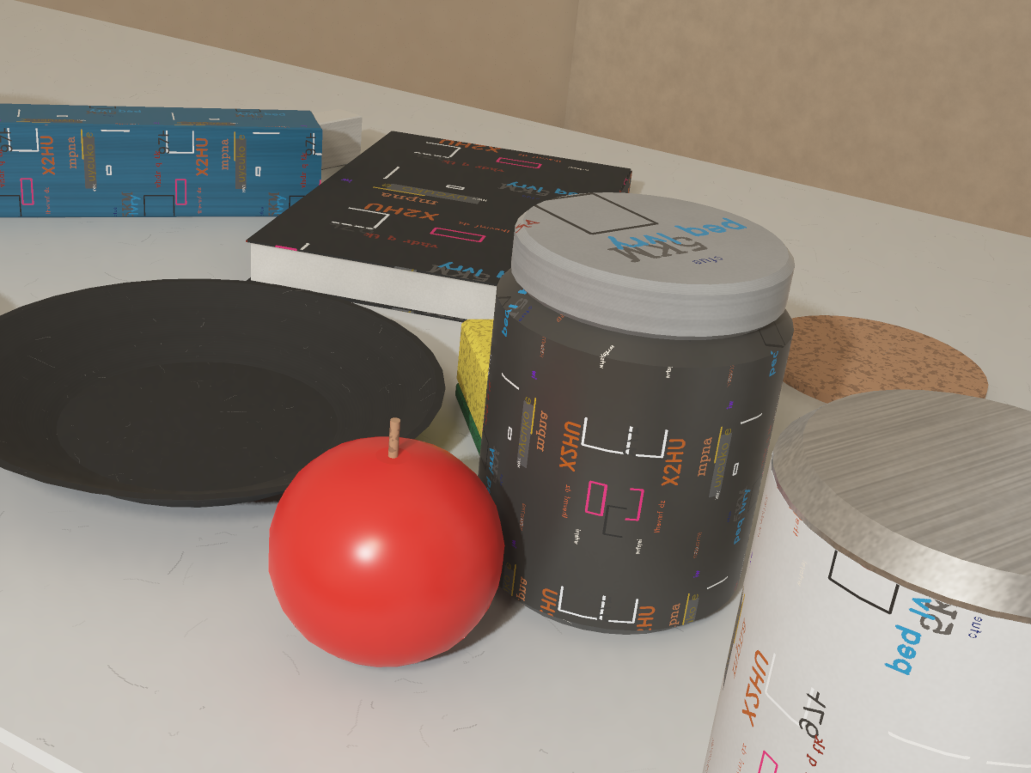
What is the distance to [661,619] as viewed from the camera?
342 mm

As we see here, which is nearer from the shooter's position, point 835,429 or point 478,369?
point 835,429

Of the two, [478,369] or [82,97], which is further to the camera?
[82,97]

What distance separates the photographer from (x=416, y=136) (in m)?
0.719

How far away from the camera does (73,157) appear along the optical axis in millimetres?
589

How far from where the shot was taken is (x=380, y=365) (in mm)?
454

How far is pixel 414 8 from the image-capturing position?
11.829 feet

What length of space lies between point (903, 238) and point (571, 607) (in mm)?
443

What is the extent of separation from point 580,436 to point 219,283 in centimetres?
22.2

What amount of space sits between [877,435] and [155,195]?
0.480m

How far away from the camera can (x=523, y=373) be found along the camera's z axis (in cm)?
32.4

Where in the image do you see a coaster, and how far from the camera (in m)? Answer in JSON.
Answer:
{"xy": [874, 360], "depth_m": 0.533}

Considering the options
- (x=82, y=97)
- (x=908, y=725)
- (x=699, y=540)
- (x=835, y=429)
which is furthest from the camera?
(x=82, y=97)

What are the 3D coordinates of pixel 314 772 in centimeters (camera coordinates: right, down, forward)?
(-4.7, 9.0, 29.0)

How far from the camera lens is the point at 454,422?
1.486 ft

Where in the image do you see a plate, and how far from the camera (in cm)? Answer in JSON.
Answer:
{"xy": [201, 387], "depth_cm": 44.8}

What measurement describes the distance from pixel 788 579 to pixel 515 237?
0.526ft

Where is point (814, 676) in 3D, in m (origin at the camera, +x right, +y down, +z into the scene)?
(0.045, 0.044, 0.188)

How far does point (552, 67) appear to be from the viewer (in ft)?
13.487
